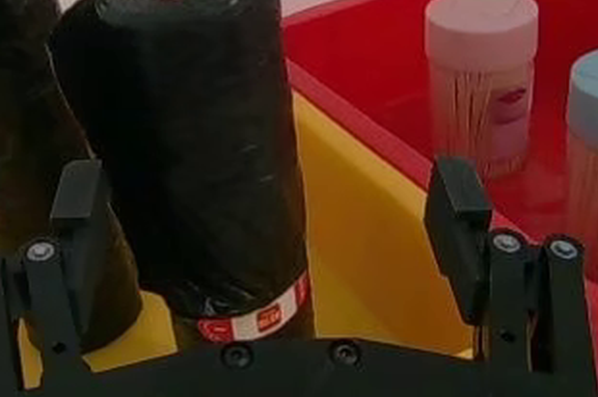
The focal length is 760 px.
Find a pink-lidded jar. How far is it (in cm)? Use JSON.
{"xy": [481, 31], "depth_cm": 31.8}
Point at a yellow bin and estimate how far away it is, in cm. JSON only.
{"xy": [382, 291], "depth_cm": 28.2}
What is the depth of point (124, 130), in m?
0.18
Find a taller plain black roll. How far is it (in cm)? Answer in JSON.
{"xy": [168, 56], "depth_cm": 17.0}
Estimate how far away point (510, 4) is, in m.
0.34
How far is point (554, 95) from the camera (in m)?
0.41
